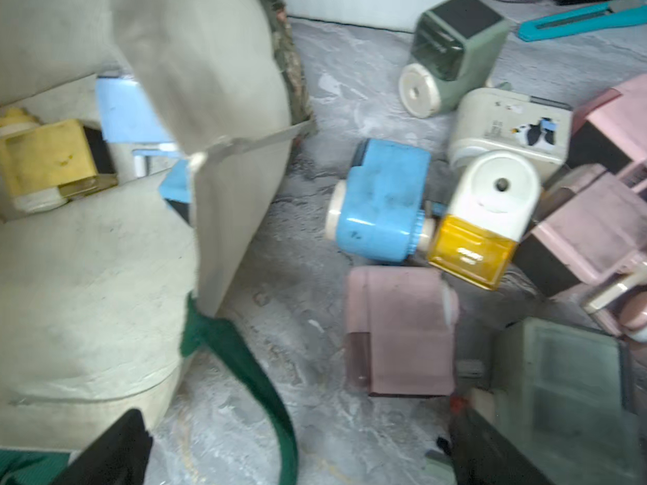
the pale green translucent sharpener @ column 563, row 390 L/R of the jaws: right
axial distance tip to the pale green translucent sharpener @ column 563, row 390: 0.080 m
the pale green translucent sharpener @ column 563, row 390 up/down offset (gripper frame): down by 0.077 m
